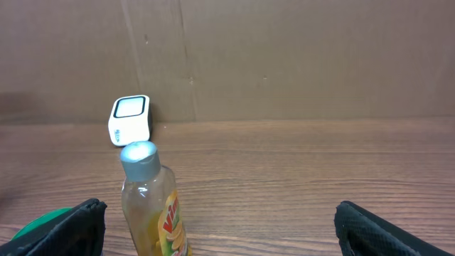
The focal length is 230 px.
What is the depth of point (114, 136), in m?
0.533
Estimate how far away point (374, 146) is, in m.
0.475
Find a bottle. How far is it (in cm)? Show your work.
Location: (151, 205)
Endpoints: (122, 208), (176, 195)
Size in the image = √((176 − 122)² + (208 − 195)²) = 56 px
Actual size ≈ 4.9 cm
Distance from the camera = focal length × actual size / size in the image = 230 × 4.9 / 56 = 20.1 cm
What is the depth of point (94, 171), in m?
0.464
